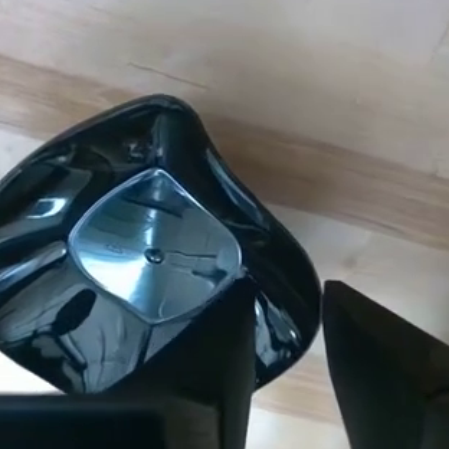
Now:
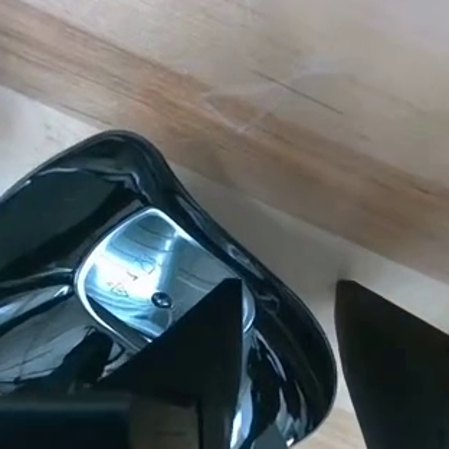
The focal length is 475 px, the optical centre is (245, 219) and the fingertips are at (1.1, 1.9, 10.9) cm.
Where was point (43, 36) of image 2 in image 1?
out of view
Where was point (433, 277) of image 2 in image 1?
[320, 214]
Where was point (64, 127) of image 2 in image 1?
out of view
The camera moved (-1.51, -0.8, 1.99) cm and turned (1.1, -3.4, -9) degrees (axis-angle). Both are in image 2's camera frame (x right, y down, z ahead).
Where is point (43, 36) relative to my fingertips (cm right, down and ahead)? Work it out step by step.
In image 1: out of view, so can't triangulate
Estimated depth ≈ 9.2 cm
Right of the camera = (x - centre x) × depth / focal length = (43 - 245) × 9.2 / 475 = -3.9 cm
Down from the camera = (y - centre y) × depth / focal length = (36 - 219) × 9.2 / 475 = -3.5 cm
From the fingertips = (right, down, depth) - fingertips = (-3.9, -3.5, 9.2) - (1.1, 1.9, 10.9) = (-5.0, -5.4, -1.7) cm
Would closing now pinch that exact spot? no
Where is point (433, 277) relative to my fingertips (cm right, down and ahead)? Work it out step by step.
In image 1: (320, 214)
Lens distortion: small
With the camera's turn undone = (320, 214) rotated by (-1.1, 3.4, 9) degrees = (348, 237)
Shift in x = 348 - 433 = -85 px
Pixels from centre = 348 - 245 = 103 px
Depth = (focal length × move right - pixels from centre × move ahead) / shift = (475 × (-1.51) - 103 × 1.99) / (-85) = (-717.25 - 204.97) / (-85) = -922.22 / (-85) = 10.8 cm
Right of the camera = (x - centre x) × depth / focal length = (433 - 245) × 10.8 / 475 = 4.3 cm
Down from the camera = (y - centre y) × depth / focal length = (277 - 219) × 10.8 / 475 = 1.3 cm
From the fingertips = (right, down, depth) - fingertips = (4.3, 1.3, 10.8) - (1.1, 1.9, 10.9) = (3.2, -0.6, -0.1) cm
Would closing now pinch that exact spot? maybe
